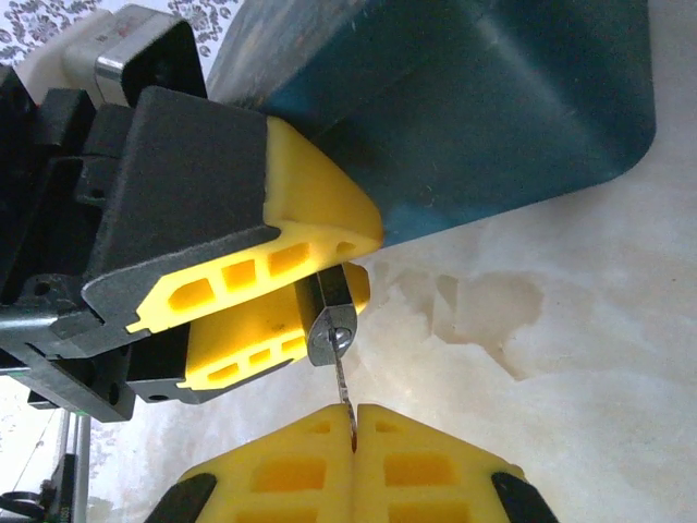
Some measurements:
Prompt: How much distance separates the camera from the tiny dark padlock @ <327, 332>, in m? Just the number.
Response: 0.111

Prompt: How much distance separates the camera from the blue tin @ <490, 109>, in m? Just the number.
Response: 0.090

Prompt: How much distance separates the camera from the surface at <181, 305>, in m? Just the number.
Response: 0.094

